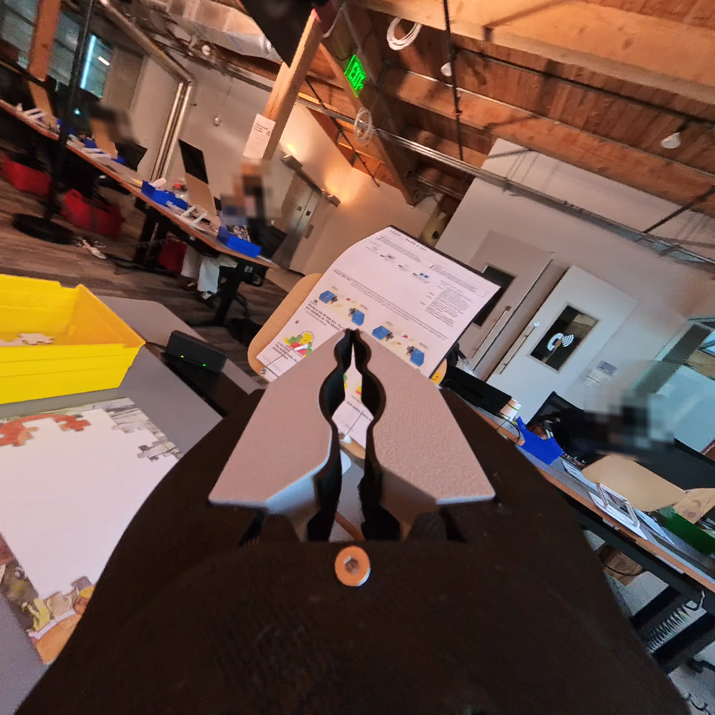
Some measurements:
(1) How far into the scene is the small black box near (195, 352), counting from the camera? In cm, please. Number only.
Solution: 70.3
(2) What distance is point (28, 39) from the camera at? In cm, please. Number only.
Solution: 463.9
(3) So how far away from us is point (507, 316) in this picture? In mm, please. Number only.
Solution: 4011
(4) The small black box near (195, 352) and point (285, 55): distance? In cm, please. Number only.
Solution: 361.7
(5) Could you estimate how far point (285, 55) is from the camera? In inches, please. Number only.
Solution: 113.0
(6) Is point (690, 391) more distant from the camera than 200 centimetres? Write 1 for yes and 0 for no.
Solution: 1
